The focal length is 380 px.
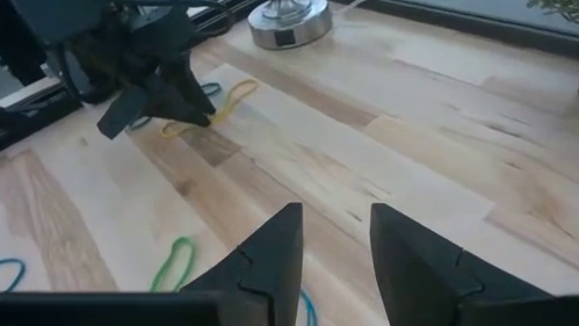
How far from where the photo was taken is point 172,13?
385mm

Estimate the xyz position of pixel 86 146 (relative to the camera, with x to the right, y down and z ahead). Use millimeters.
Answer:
(-259, -21, 489)

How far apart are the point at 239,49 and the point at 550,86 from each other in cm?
41.9

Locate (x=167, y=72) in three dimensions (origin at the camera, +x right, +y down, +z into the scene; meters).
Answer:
(-0.141, -0.105, 0.440)

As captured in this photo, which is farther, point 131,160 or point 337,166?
point 131,160

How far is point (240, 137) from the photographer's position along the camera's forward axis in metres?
0.43

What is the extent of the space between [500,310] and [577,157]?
336mm

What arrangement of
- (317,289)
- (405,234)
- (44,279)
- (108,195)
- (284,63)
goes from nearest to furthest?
1. (405,234)
2. (317,289)
3. (44,279)
4. (108,195)
5. (284,63)

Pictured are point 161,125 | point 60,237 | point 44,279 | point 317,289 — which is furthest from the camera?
point 161,125

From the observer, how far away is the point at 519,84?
0.39 meters

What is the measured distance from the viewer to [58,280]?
34.4 centimetres

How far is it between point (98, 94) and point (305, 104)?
0.32 meters

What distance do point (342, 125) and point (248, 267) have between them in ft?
1.13

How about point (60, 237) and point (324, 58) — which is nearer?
point (60, 237)

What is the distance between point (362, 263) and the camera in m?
0.29

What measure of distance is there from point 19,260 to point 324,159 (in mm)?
308

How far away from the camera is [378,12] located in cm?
57.3

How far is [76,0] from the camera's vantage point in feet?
1.03

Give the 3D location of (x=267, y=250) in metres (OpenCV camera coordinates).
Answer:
(-0.004, 0.017, 0.075)

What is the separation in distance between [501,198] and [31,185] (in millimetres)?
501

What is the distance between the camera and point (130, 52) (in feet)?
1.27

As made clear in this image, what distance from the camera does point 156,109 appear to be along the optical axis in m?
0.42

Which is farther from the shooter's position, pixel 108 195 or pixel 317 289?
pixel 108 195
